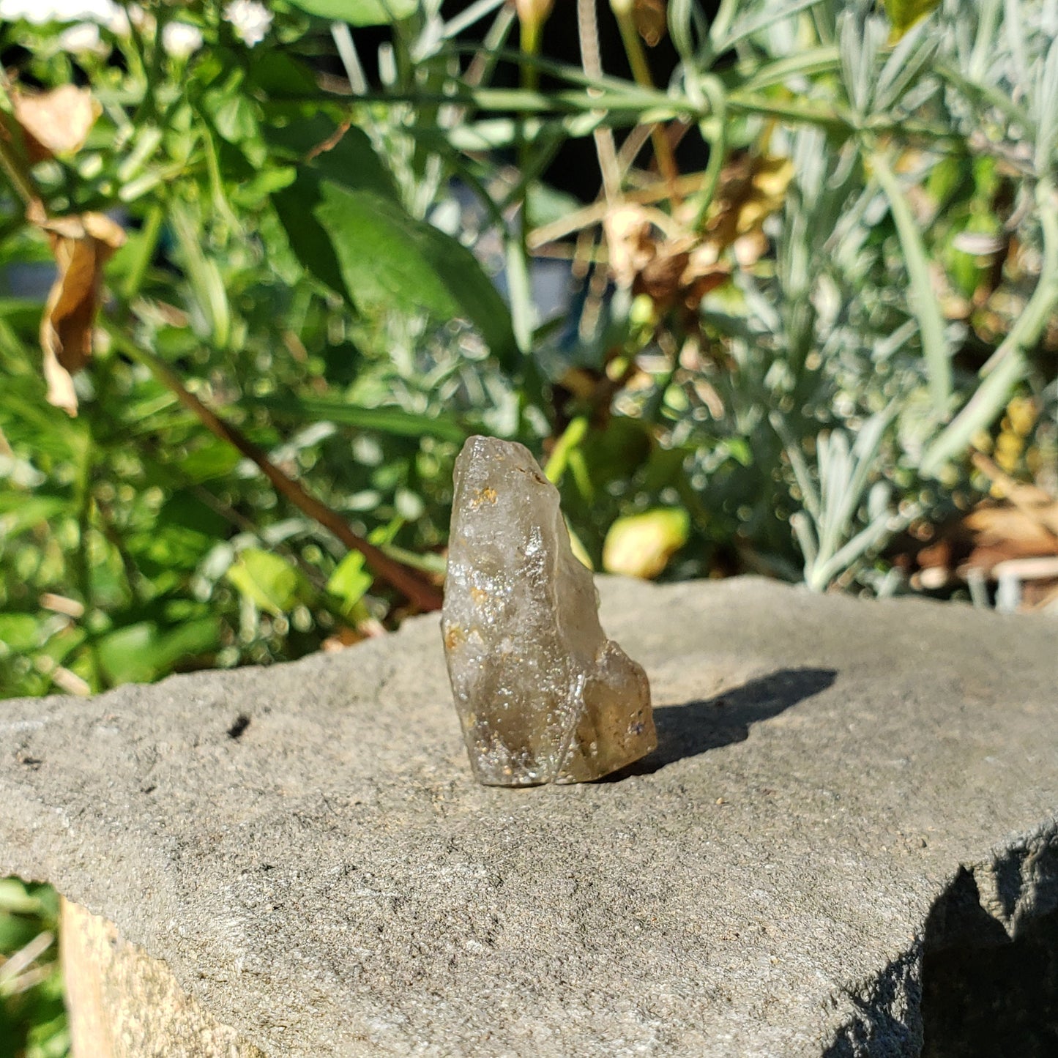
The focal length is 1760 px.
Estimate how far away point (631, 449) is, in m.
0.340
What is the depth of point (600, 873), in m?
0.219
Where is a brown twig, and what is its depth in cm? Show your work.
Position in the image: (296, 489)
Endpoints: (125, 343), (439, 606)
Size in the image = √((439 - 125)² + (606 - 343)²) = 410 px
Actual size ≈ 7.1 cm
Distance from the camera = focal length · actual size / size in the image = 1760 · 7.1 / 410 = 30.5 cm
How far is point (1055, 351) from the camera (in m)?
0.381
